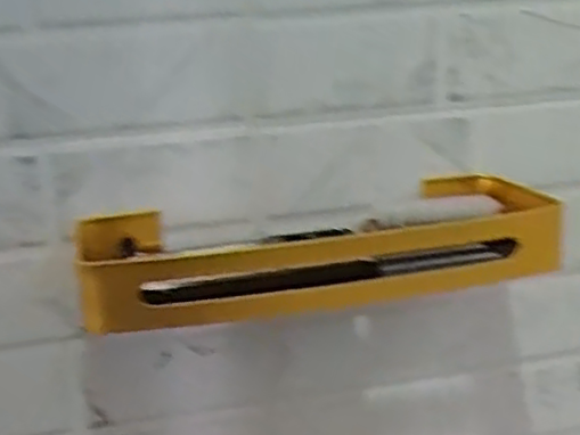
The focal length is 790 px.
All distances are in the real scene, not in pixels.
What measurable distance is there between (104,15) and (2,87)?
0.086m

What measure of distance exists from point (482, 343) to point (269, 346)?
183 millimetres

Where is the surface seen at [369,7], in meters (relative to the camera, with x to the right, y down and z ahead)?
(0.059, -0.156, 0.588)

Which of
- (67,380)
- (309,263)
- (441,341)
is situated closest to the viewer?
(309,263)

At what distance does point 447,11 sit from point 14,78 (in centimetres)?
32.2

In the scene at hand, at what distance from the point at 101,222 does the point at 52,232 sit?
0.126 ft

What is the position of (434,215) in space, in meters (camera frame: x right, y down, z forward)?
(0.109, -0.001, 0.596)

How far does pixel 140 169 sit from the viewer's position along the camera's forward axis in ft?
1.872

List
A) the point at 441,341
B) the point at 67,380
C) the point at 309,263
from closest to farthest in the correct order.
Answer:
the point at 309,263
the point at 67,380
the point at 441,341

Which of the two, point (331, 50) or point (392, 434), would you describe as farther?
point (392, 434)

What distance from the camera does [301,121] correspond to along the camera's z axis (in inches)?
23.73

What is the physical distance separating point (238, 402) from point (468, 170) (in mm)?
262

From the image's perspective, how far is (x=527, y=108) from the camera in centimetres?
63.5

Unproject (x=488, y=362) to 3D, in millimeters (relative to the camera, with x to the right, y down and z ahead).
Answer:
(168, 123, 674)

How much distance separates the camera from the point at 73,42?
1.745 feet

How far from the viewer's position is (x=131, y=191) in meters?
0.571

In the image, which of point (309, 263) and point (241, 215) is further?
point (241, 215)

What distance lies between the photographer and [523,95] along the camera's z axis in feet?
2.075

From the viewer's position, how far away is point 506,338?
67.2 cm

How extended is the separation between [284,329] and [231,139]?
0.516ft

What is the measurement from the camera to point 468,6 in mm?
607

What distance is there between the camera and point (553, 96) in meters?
0.635
